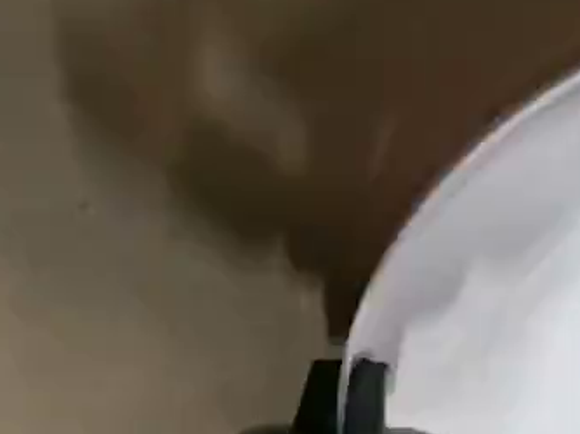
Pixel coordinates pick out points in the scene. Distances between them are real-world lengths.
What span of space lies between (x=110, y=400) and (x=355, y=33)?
0.119 m

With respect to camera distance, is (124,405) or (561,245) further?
(124,405)

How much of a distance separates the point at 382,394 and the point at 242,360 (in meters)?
0.054

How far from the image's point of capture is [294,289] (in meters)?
0.167

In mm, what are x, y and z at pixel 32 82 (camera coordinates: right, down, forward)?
(-50, -27, 140)

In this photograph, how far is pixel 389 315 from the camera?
0.503 ft

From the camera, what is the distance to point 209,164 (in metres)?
0.149

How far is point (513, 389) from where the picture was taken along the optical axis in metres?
0.176

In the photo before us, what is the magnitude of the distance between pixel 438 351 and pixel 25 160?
10.4 centimetres

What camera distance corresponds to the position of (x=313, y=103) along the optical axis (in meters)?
0.140

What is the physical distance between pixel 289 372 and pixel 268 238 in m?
0.043

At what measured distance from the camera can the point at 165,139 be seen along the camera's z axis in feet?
0.480

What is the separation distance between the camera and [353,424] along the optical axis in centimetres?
12.4

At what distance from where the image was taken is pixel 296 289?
0.167 m

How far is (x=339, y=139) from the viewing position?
0.474 ft

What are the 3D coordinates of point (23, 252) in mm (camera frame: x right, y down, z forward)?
(-60, 8, 163)

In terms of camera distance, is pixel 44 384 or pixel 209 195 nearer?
pixel 209 195

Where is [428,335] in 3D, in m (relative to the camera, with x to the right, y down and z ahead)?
(0.034, 0.029, 0.162)

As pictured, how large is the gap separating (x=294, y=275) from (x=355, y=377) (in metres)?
0.031

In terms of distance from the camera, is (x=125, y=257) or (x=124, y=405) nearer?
(x=125, y=257)

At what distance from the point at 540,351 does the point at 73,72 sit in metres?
0.130
